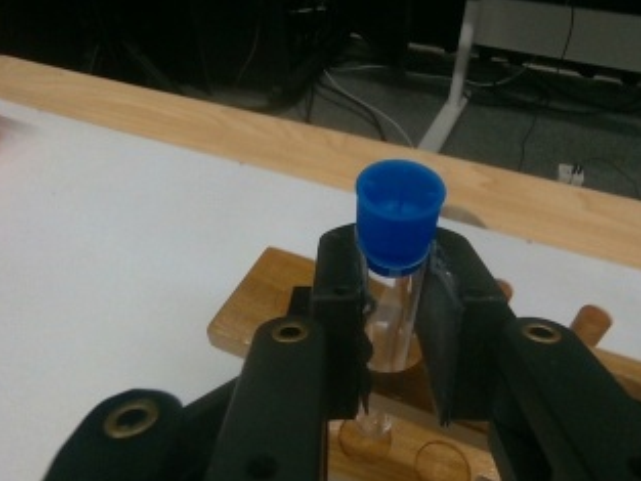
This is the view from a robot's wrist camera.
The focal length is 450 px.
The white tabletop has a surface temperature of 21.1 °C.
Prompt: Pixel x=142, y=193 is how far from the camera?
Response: about 30 centimeters

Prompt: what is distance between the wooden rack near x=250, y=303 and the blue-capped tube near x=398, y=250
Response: about 6 centimeters

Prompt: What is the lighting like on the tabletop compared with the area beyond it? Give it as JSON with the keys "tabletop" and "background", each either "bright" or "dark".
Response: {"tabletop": "bright", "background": "dark"}

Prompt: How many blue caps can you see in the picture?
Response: There is one blue cap.

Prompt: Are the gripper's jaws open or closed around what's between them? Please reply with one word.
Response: Closed

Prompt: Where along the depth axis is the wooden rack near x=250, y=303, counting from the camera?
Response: about 13 centimeters

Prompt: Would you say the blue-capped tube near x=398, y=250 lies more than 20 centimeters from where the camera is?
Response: no

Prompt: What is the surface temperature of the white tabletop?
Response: 21.1 °C

